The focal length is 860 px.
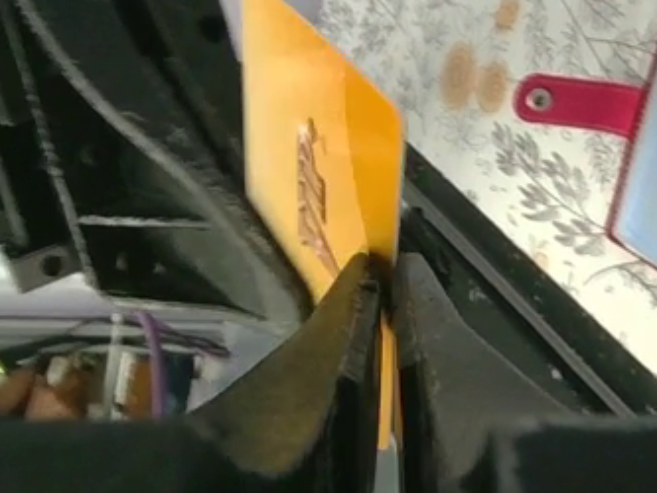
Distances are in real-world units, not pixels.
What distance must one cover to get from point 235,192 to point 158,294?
4.6cm

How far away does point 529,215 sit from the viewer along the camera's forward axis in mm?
406

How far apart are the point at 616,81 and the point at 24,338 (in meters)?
0.63

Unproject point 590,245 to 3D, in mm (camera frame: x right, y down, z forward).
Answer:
(113, -1, 362)

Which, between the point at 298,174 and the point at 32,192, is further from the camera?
the point at 32,192

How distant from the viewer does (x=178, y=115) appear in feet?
0.64

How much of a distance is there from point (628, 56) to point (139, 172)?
22.2cm

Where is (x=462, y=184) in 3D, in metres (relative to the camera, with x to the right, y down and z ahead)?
(0.074, -0.035, 0.467)

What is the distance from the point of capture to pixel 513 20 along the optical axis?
0.43m

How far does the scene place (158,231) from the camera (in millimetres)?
217

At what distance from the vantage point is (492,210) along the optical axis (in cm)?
43.7

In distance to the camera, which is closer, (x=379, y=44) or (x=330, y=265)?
(x=330, y=265)

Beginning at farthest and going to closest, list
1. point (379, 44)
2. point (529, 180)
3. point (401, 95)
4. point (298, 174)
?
point (379, 44) > point (401, 95) > point (529, 180) > point (298, 174)

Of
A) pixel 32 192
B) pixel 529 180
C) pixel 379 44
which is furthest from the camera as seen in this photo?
pixel 379 44

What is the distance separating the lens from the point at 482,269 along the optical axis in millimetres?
442

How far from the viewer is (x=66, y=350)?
823 millimetres

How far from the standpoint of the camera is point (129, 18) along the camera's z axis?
0.698ft

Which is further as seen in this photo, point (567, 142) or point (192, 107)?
point (567, 142)

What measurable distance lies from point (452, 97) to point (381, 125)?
36.4 cm

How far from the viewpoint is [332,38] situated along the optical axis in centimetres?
66.6

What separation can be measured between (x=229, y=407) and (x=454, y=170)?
0.40 metres

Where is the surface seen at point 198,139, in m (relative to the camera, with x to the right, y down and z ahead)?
(-0.029, -0.025, 0.194)
